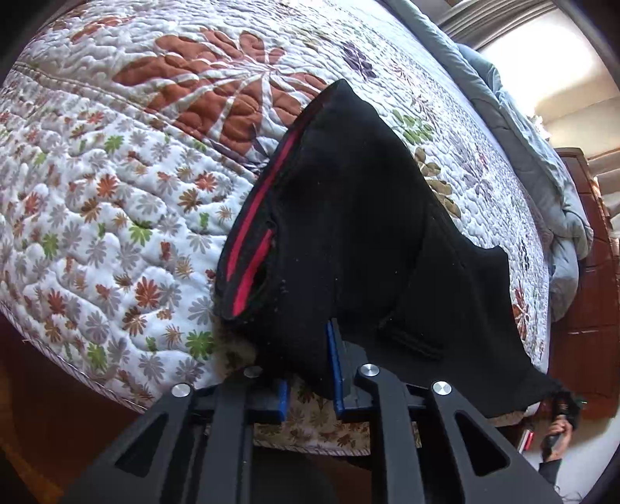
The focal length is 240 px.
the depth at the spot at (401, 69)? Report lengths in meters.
Around 0.320 meters
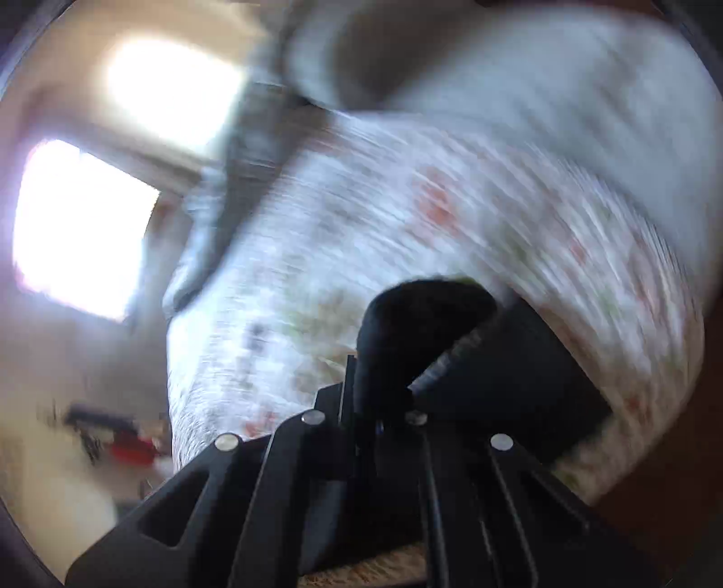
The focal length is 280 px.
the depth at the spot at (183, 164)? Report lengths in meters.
Around 1.444 meters
